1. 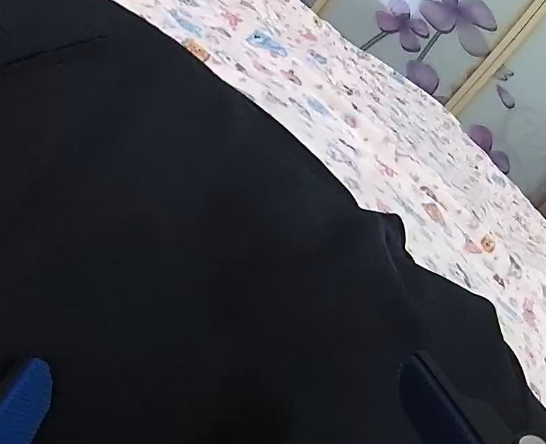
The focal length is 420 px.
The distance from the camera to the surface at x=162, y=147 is 7 inches.
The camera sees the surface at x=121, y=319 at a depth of 5 inches.
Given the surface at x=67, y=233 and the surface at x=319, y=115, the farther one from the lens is the surface at x=319, y=115.
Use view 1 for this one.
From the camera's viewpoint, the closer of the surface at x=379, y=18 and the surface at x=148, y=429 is the surface at x=148, y=429.
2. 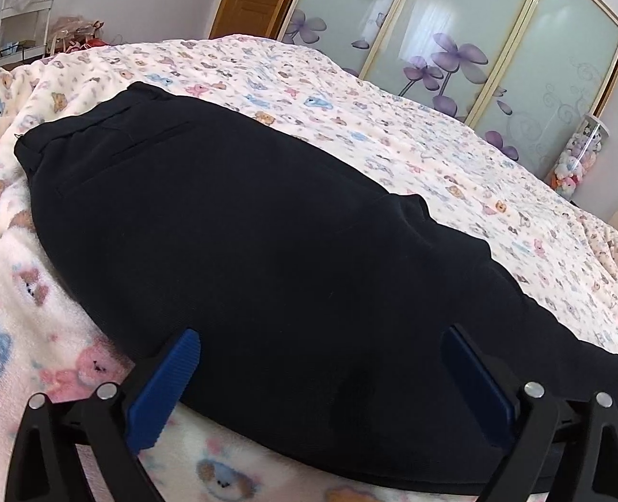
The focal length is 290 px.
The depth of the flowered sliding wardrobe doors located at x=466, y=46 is 57 inches.
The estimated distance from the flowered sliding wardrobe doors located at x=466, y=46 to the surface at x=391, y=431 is 90 inches.
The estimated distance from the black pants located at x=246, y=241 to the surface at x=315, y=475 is 5 inches.
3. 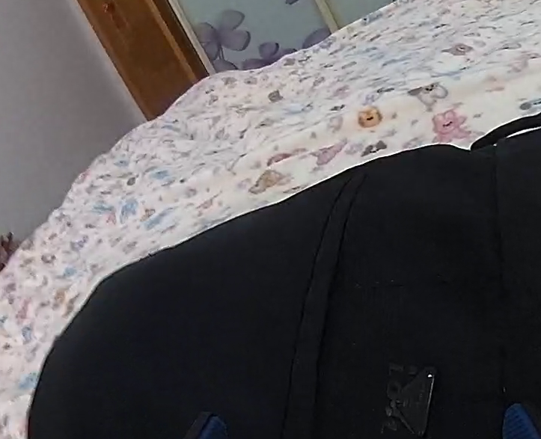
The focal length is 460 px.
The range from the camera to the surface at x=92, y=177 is 38 inches.
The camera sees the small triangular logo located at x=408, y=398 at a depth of 5 inches.
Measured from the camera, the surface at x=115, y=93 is 135 inches away.
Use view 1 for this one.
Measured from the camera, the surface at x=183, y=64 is 9 inches away.
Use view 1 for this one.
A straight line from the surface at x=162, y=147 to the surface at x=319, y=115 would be 12 inches long.
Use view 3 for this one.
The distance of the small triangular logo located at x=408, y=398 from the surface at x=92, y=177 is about 38 inches.
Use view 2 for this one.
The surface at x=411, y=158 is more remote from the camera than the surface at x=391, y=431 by 14 inches.
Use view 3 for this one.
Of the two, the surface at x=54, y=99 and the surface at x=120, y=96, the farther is the surface at x=120, y=96.
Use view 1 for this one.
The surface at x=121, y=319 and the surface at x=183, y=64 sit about 6 inches from each other.
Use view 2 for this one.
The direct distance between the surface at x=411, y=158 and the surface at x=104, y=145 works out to 18 inches.
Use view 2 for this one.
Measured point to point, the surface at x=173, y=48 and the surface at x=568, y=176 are 89 inches apart.
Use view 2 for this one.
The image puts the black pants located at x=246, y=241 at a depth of 6 inches.
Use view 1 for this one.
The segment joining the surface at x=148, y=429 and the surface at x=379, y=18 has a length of 87 inches.
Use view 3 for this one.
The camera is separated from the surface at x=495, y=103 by 12 inches.
